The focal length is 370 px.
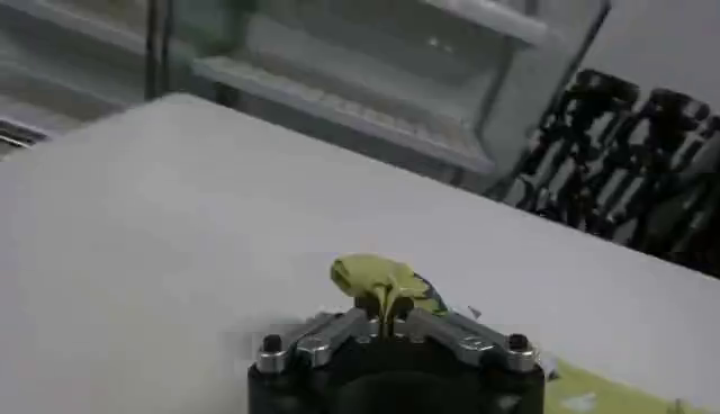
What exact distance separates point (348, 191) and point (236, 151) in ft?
0.52

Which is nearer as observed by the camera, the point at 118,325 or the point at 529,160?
the point at 118,325

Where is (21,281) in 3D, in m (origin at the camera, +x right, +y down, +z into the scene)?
(-0.221, 0.045, 0.240)

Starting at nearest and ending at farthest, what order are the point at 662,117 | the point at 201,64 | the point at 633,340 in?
the point at 633,340, the point at 201,64, the point at 662,117

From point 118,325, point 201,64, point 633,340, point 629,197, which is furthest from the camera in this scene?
point 629,197

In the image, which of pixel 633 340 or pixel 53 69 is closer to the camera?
pixel 633 340

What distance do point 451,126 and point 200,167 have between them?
105.8cm

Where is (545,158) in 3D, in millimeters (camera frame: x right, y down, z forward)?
(639, -188, 1287)

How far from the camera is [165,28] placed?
898 millimetres

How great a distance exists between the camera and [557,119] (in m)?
1.29

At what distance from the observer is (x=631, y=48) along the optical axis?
146.1 centimetres

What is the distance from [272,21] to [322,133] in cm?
42.3

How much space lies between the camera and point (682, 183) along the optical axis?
1328 millimetres

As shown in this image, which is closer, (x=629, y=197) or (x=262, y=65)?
(x=262, y=65)

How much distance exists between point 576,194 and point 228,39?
123.2cm

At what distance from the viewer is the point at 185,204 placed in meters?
0.37

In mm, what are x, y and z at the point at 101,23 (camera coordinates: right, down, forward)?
(-712, -519, 1010)

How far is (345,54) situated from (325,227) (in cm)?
110.5

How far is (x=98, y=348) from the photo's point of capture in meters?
0.22

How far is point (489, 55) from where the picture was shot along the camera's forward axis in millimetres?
1311

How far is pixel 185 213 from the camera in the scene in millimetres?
354

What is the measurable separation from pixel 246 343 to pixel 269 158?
30.9 centimetres

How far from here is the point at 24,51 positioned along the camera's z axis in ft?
4.35
